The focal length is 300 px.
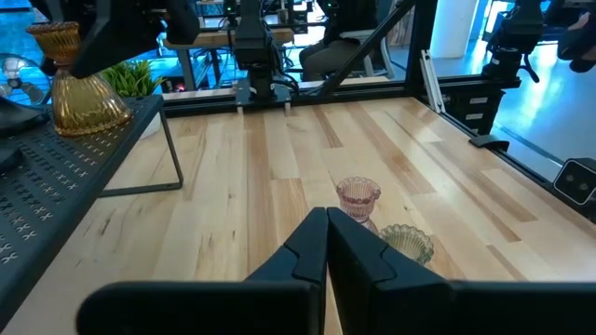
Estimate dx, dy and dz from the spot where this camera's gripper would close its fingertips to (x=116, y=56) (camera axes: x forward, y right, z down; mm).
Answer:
(165, -179, -124)

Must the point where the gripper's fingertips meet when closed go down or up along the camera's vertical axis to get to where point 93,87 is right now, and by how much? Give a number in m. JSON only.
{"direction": "up", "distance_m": 0.101}

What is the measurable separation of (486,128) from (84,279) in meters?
0.932

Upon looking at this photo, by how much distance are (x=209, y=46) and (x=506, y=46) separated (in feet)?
5.973

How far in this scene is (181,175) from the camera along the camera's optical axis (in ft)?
1.483

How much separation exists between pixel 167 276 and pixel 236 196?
0.480ft

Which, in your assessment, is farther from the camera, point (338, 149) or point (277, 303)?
point (338, 149)

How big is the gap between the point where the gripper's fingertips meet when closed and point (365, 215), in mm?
178

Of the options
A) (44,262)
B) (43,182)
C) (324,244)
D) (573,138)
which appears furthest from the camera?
(573,138)

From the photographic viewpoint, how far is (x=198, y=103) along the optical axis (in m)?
0.741

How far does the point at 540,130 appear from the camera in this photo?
2.347 m

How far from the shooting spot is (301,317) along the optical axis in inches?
1.42

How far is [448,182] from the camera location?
0.442 metres

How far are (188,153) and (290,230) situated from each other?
0.287m

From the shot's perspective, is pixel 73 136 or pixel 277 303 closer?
pixel 277 303

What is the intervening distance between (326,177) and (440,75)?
1.820ft

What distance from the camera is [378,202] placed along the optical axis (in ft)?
1.345

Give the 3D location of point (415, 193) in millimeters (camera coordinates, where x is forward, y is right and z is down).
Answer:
(423, 162, 32)

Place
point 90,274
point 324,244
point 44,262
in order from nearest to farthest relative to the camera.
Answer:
1. point 324,244
2. point 44,262
3. point 90,274

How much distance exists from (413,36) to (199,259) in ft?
2.171

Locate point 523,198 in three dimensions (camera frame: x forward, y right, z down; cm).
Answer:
(40.3, 30.2, 3.8)

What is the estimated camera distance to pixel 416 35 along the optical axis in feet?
2.268

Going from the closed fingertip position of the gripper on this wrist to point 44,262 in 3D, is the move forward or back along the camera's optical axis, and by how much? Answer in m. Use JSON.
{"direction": "forward", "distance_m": 0.053}

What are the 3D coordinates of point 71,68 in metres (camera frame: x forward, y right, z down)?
(0.258, -0.198, -0.088)

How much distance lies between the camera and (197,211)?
0.406 meters

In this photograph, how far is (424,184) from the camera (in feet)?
1.444

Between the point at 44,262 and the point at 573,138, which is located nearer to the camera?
the point at 44,262
